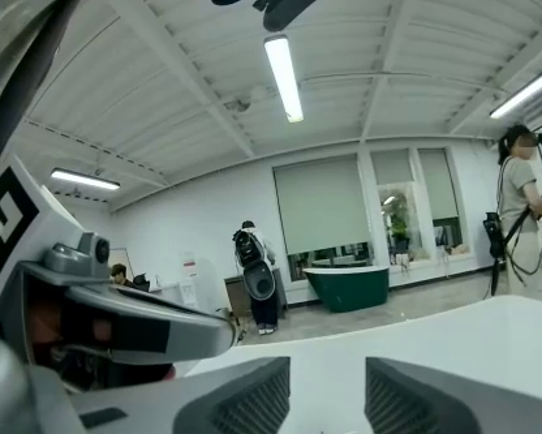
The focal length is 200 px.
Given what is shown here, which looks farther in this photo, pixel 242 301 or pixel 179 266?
pixel 179 266

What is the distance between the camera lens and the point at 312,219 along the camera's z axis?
3.335m

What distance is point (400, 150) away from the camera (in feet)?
10.120

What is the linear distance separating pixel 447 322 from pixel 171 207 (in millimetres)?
4414

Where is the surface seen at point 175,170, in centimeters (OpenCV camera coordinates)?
(-180.2, -90.5, 378.6)

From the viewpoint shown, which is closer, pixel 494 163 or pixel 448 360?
pixel 448 360

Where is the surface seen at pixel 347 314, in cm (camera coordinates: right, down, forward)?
(95.1, 125.8, 219.6)

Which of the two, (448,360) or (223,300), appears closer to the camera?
(448,360)

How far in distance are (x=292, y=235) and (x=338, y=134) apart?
1854 mm

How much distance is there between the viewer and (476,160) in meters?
2.509

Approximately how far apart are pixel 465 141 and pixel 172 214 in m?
5.876

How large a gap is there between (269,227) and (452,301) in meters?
2.992

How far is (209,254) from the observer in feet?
11.866

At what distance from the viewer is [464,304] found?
1428 mm

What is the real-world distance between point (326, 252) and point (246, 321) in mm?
1709

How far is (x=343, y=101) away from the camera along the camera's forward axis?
2455 millimetres

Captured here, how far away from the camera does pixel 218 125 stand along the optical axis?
2820 mm

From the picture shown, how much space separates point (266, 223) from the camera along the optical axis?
3433 millimetres

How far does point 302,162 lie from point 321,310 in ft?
8.291

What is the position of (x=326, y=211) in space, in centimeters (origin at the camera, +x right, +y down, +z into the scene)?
(92.6, -10.6, 328.9)

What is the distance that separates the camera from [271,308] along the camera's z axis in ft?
7.503
